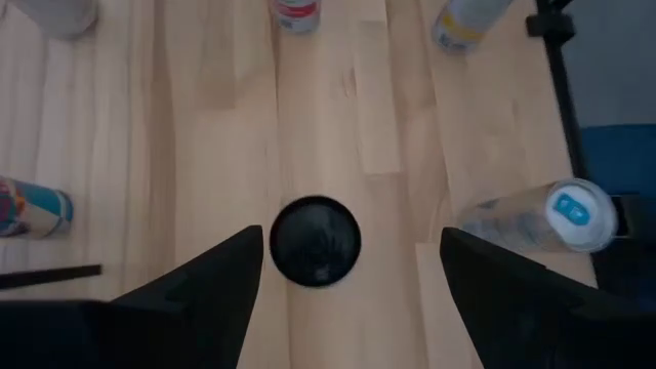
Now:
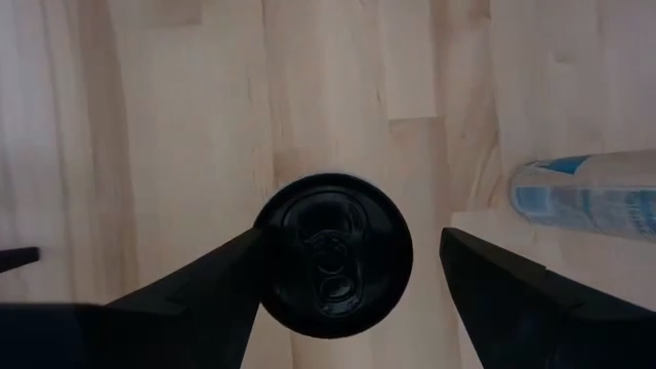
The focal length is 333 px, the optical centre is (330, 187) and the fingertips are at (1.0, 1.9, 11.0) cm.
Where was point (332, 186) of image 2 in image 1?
[320, 205]
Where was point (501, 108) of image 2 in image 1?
[449, 166]
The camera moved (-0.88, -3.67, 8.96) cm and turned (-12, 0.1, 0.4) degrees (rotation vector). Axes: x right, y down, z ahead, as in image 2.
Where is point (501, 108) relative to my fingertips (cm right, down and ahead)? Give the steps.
Same point in image 1: (449, 166)
Lens distortion: small
Corrected for the turn = (449, 166) rotated by (12, -0.1, -0.4) degrees = (452, 93)
Shift in x = 452 - 501 = -49 px
Pixels from centre = 452 - 330 = 122 px
Depth = (focal length * move right - pixels from centre * move ahead) / shift = (333 * (-0.88) - 122 * 8.96) / (-49) = (-293.04 - 1093.12) / (-49) = -1386.16 / (-49) = 28.3 cm
Right of the camera: about 14.8 cm
Down from the camera: about -6.8 cm
Offset = (right, down, depth) - fingertips = (14.8, -6.8, 28.3) - (1.0, 1.9, 11.0) = (13.8, -8.7, 17.3) cm
Between the fingers? no
